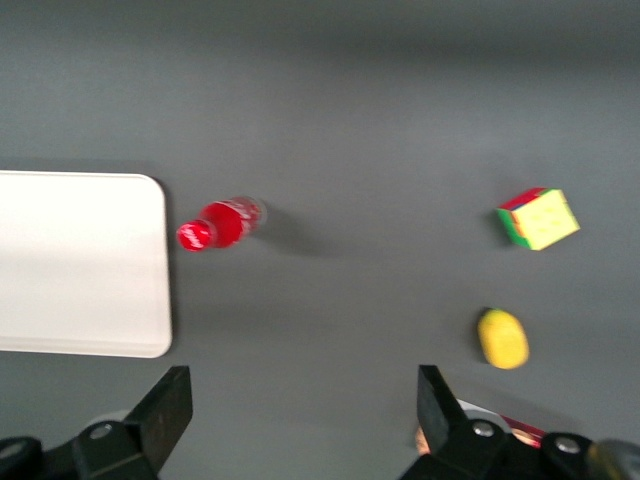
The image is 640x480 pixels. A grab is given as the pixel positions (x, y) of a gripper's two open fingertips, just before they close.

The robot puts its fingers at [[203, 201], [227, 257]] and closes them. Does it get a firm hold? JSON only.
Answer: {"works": true}

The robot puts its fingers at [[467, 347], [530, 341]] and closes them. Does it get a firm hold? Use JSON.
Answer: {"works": true}

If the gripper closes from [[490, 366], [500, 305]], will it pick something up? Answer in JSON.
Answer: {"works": true}

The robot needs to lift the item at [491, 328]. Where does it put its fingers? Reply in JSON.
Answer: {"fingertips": [[474, 341], [524, 330]]}

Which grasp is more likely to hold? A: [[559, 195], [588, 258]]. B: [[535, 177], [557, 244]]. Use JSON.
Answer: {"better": "B", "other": "slips"}

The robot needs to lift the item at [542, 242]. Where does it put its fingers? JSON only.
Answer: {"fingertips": [[526, 251], [540, 182]]}

